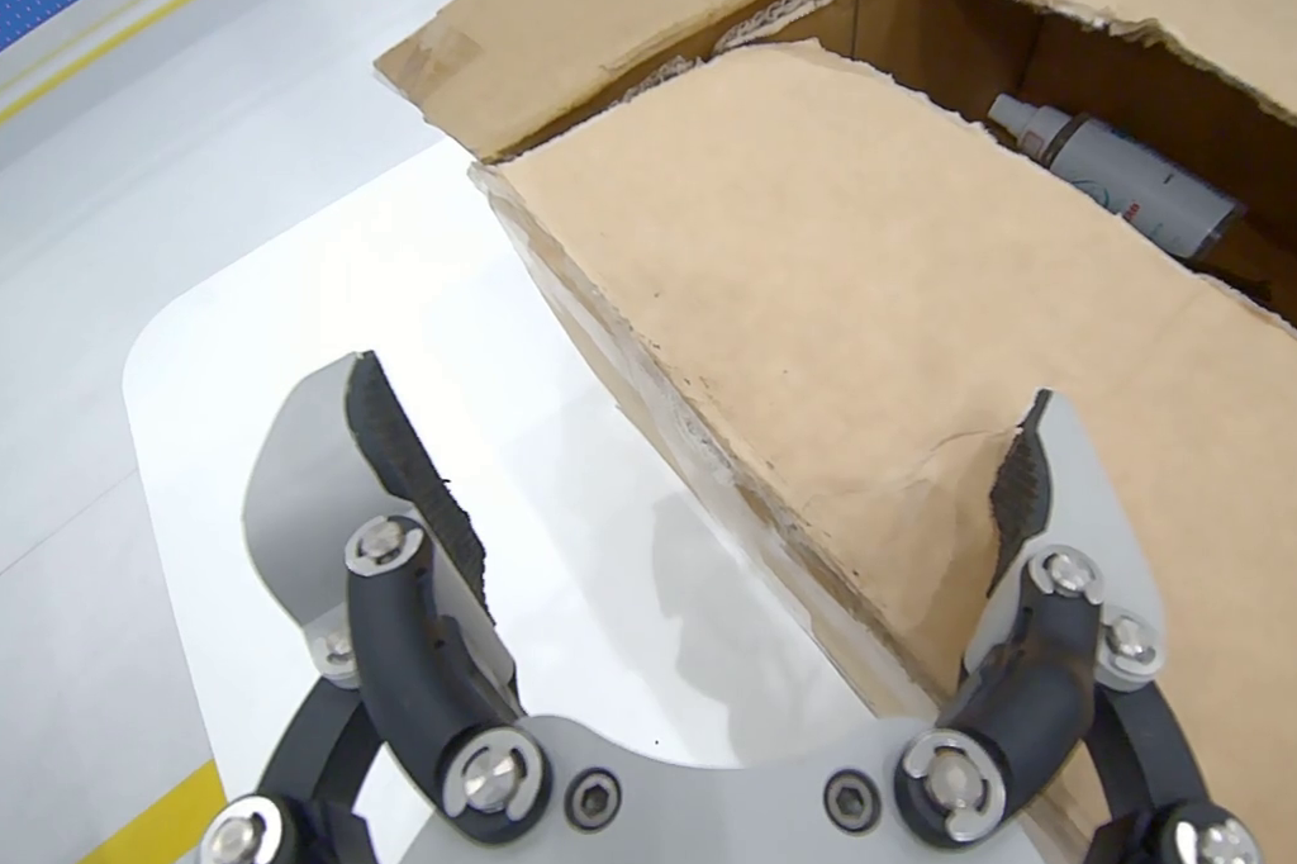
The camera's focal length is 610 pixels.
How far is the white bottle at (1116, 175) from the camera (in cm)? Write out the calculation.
Actual size ~ 12.8 cm
Edges: (995, 101), (1220, 239)
Apparent size = sqrt((1220 - 995)**2 + (239 - 101)**2) = 264 px
Depth = focal length * actual size / apparent size = 610 * 12.8 / 264 = 29.6 cm
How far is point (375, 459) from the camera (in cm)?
8.5
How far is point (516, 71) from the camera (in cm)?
19.4
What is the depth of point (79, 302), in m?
1.28
